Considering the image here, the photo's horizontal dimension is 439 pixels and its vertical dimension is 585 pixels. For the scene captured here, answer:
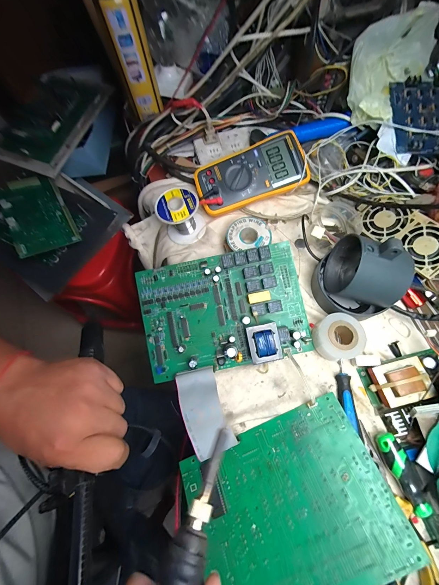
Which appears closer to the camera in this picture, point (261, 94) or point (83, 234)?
point (261, 94)

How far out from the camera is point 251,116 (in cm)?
45.6

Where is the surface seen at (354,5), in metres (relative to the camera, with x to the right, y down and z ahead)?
(0.215, -0.458, 0.376)

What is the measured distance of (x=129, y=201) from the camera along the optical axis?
83.6cm

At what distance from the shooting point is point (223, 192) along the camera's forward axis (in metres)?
0.40

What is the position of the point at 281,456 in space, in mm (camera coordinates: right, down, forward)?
(76, 196, 307)

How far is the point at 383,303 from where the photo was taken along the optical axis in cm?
31.4

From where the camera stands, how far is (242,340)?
0.35 meters

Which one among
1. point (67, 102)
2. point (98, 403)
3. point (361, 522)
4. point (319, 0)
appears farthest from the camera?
point (67, 102)

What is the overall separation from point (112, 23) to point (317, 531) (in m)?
0.71

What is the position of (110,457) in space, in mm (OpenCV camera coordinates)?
(-89, 135, 214)

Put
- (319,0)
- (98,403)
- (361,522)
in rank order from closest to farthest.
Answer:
(98,403)
(361,522)
(319,0)

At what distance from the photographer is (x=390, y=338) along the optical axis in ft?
1.16

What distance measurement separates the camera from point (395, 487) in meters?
0.29

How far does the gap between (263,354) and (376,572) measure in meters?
0.22

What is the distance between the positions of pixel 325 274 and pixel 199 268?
0.605ft

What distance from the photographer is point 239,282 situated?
0.36m

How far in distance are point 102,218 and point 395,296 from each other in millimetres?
609

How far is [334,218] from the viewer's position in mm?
412

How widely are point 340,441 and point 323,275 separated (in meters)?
0.21

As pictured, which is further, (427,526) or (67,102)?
(67,102)

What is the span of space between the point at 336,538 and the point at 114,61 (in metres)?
0.89

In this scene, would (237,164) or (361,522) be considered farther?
(237,164)
